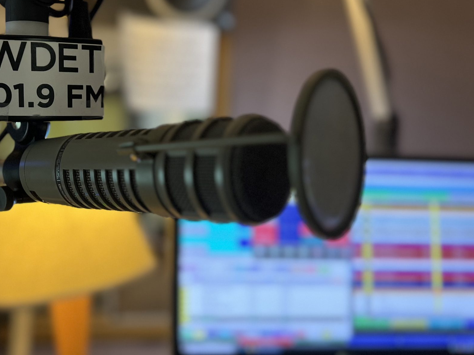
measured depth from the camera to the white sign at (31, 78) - 63.2 centimeters.
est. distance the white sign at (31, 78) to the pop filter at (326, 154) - 24.0 centimeters.
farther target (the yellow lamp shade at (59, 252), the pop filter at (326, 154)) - The yellow lamp shade.
